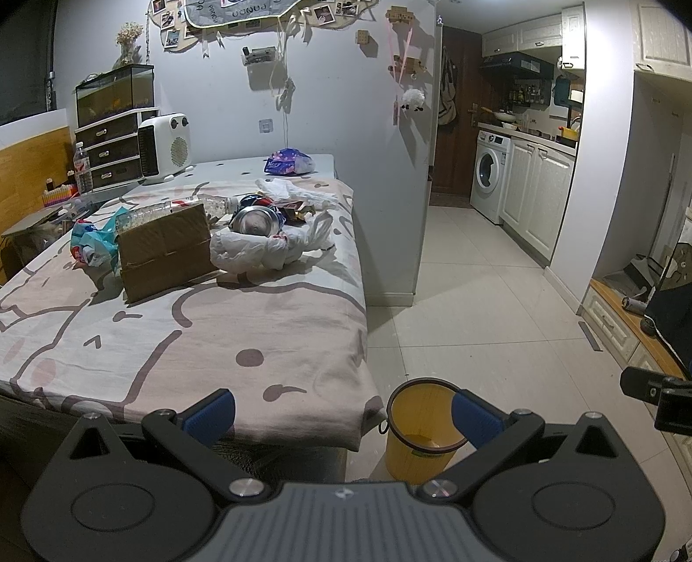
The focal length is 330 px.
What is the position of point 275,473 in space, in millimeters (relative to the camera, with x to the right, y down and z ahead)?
(-55, 149, 220)

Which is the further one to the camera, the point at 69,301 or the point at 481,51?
the point at 481,51

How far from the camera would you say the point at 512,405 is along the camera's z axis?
3.626 ft

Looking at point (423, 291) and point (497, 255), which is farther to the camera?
point (497, 255)

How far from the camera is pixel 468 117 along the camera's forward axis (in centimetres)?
304.1

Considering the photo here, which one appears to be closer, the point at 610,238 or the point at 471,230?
the point at 610,238

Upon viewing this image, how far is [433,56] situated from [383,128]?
1.293ft

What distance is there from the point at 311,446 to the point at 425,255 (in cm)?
206.9

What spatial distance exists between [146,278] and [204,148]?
1.10 m

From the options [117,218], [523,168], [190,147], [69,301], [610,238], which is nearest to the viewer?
[69,301]

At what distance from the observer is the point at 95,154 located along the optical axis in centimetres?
95.7

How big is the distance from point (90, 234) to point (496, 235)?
110.49 inches

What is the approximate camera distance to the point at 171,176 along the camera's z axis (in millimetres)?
986

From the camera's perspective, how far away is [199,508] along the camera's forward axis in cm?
4.6

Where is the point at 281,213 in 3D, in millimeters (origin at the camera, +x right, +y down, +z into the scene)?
(-109, -117, 551)

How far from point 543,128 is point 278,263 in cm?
323.5

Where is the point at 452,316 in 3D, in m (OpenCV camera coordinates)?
(0.540, 0.173, 1.597)

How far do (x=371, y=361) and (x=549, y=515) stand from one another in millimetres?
1316

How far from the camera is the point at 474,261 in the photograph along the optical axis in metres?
2.16

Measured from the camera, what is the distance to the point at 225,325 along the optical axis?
12.37 inches

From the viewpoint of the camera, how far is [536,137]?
199.0cm

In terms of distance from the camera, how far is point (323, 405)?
220mm

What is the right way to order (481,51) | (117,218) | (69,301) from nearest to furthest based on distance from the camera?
(69,301) < (117,218) < (481,51)
